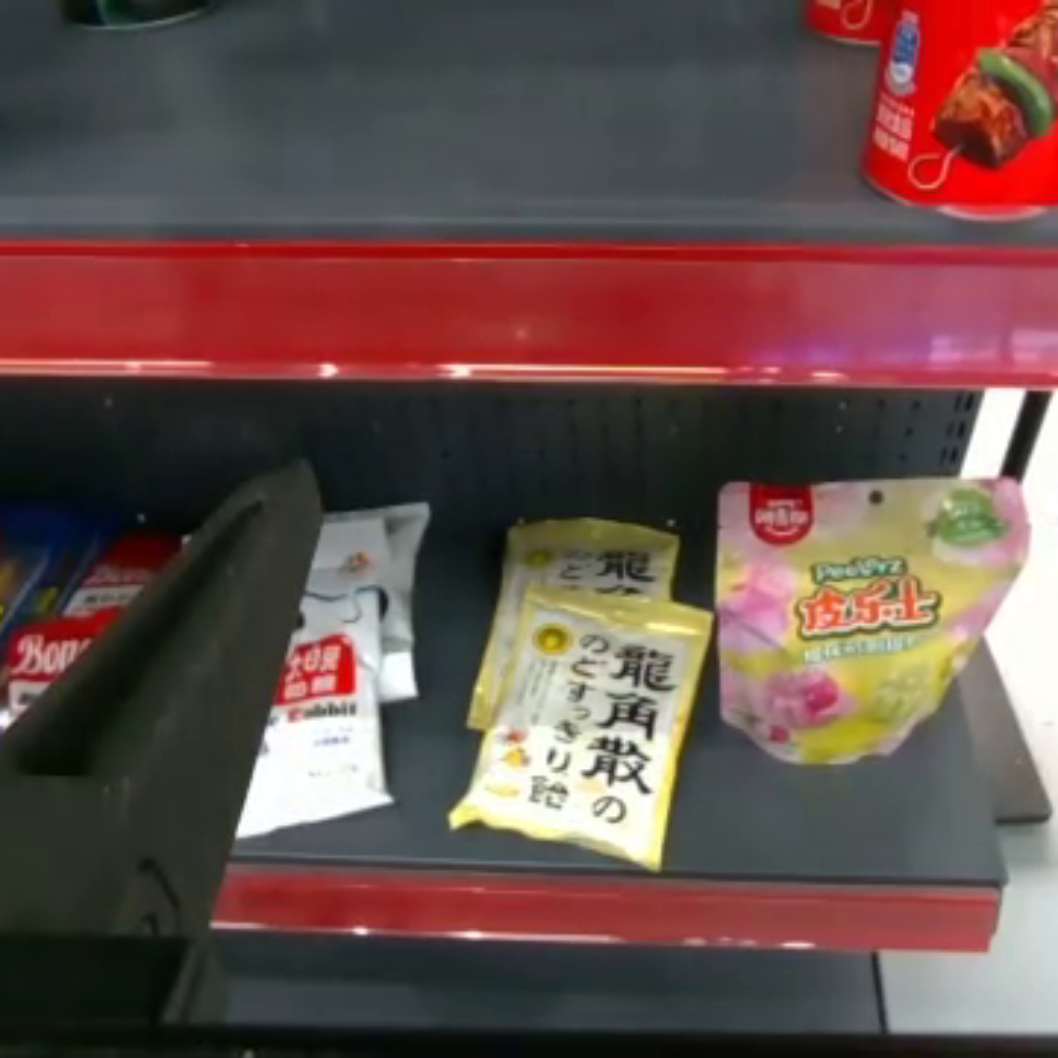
the pink pouch breadth: 15.9 cm.
